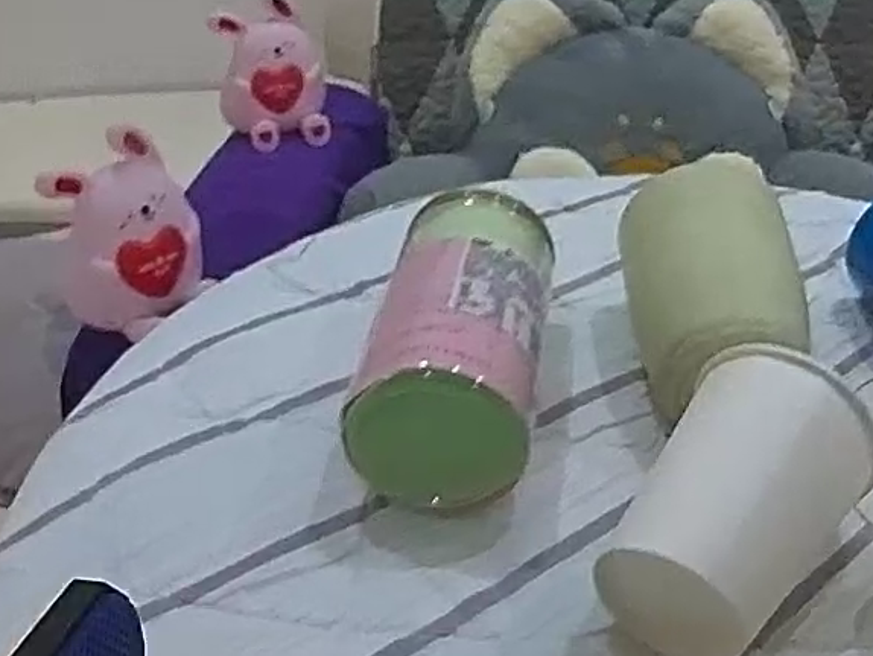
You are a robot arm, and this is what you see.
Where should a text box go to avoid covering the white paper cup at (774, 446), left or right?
Left.
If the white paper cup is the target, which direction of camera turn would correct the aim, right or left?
Right.
